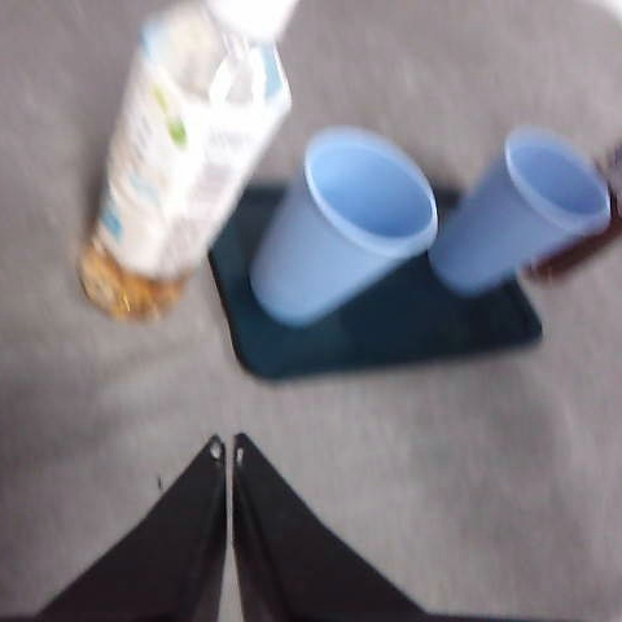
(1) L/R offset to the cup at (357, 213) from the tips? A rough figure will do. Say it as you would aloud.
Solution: right: eight centimetres
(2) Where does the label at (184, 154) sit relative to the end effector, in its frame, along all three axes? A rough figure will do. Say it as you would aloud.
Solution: left: two centimetres / up: five centimetres / forward: fifteen centimetres
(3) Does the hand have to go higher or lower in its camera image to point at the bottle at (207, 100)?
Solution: up
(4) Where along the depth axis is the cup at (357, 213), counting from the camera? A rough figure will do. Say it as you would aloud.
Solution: thirty-eight centimetres
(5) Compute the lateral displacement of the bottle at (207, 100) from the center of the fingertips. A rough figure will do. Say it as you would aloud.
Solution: left: one centimetre
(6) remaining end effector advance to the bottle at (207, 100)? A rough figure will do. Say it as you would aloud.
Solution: fourteen centimetres
